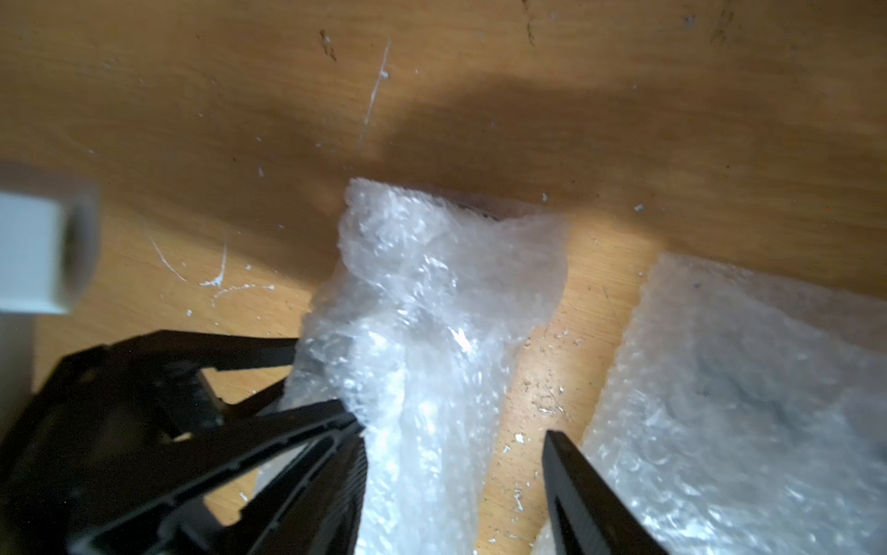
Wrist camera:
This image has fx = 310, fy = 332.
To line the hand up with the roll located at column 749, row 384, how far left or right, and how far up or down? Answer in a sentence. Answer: The offset is 85 millimeters to the right and 23 millimeters up.
